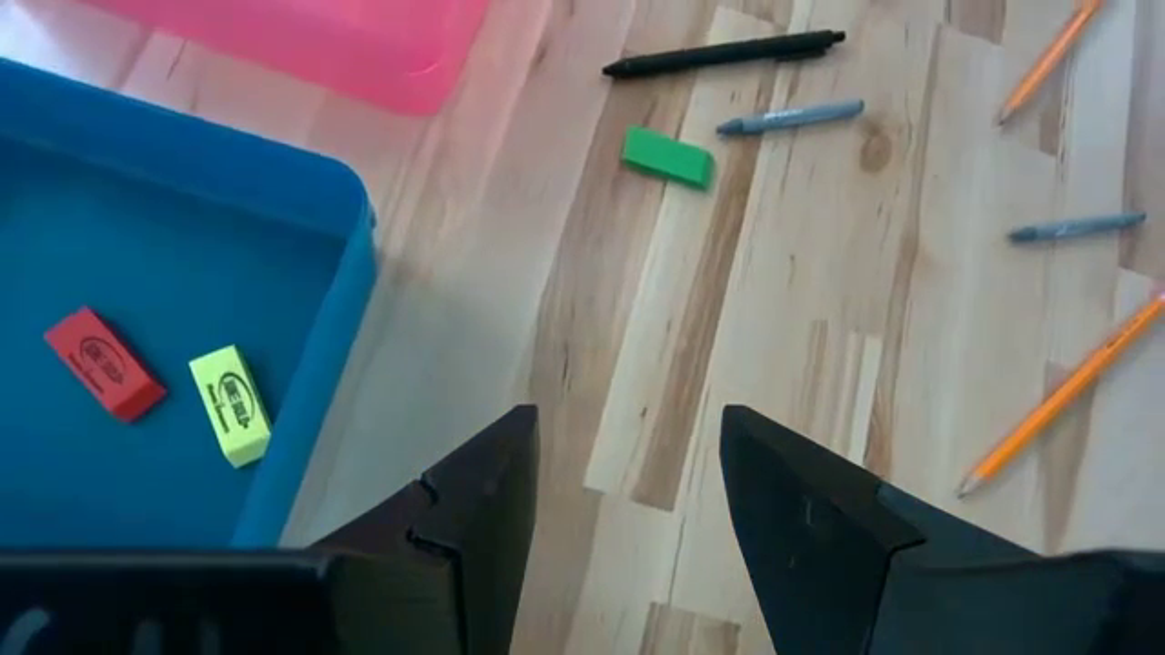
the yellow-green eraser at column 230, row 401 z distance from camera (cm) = 25
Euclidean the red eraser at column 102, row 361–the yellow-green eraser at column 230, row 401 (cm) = 5
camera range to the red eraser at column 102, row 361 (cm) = 25
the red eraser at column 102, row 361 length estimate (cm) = 5
